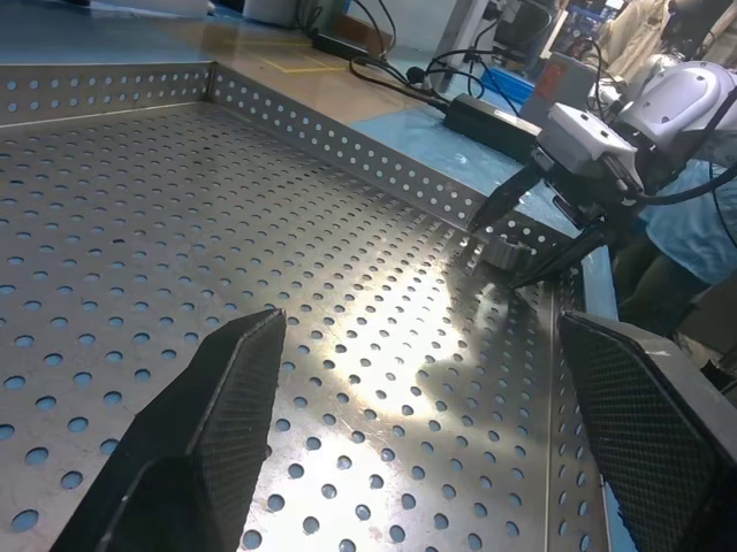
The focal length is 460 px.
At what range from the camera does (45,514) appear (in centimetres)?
13.1

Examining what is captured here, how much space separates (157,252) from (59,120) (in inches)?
6.71

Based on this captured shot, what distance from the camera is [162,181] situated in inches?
12.17

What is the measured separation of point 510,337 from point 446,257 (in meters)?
0.09

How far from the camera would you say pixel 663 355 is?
74 mm

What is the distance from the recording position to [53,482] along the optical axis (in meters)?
0.14

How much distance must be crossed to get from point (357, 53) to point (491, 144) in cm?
37.2

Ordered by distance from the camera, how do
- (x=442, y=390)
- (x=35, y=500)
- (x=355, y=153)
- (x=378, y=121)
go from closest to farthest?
(x=35, y=500) → (x=442, y=390) → (x=355, y=153) → (x=378, y=121)

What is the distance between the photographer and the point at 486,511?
0.615ft

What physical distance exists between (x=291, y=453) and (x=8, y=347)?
0.382 feet

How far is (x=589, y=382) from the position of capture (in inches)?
3.51

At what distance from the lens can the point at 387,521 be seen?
0.553ft

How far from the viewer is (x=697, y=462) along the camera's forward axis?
61 millimetres

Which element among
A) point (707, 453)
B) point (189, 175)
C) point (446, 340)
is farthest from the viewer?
point (189, 175)

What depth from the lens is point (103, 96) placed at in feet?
1.15

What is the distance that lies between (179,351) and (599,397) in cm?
17.0

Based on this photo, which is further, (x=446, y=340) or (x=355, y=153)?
(x=355, y=153)

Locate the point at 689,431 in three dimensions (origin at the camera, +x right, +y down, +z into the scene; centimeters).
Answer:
(4.6, 2.2, 6.2)

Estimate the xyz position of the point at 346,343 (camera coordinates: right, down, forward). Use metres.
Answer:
(-0.011, 0.034, 0.240)

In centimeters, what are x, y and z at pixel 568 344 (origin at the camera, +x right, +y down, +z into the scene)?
(4.6, 1.5, 10.0)

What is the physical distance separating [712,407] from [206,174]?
1.112 ft

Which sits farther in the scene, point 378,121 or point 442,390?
point 378,121
